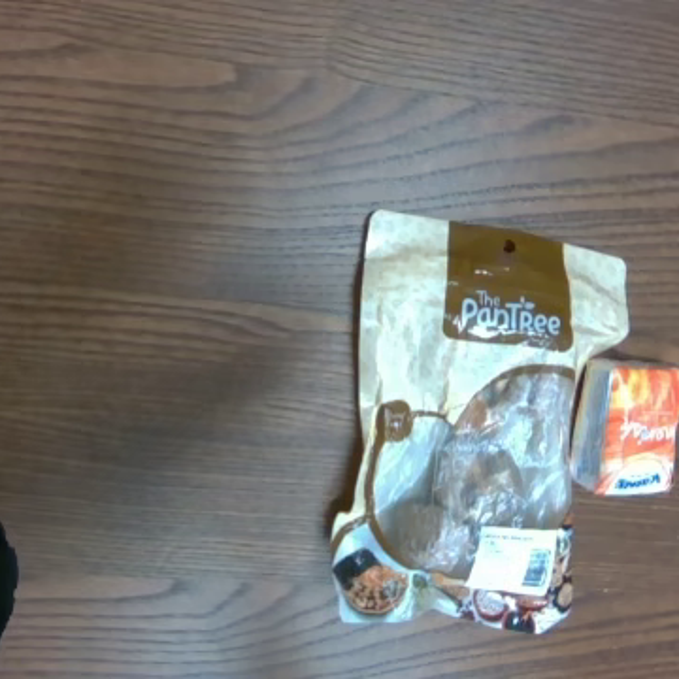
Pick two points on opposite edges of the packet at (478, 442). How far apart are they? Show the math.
Real span: about 21.3 cm
Edge pixels: (458, 615), (503, 231)
Apparent span = sqrt((503 - 458)^2 + (615 - 231)^2) = 387 px
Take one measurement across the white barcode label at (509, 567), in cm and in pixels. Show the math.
Real span: about 3.5 cm
Edge pixels: (507, 590), (515, 529)
Apparent span = sqrt((515 - 507)^2 + (590 - 529)^2) = 62 px
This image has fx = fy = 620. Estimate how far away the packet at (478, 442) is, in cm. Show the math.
Distance from the camera = focal length * real span / apparent span = 620 * 21.3 / 387 = 34.1 cm
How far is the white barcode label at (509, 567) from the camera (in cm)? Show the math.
Distance from the camera = focal length * real span / apparent span = 620 * 3.5 / 62 = 35.0 cm
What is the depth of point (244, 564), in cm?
35.2
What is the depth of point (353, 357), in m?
0.343
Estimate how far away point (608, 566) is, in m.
0.380
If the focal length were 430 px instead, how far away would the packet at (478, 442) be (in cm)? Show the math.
Distance from the camera = focal length * real span / apparent span = 430 * 21.3 / 387 = 23.7 cm
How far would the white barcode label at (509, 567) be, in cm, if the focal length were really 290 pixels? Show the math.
Distance from the camera = focal length * real span / apparent span = 290 * 3.5 / 62 = 16.4 cm
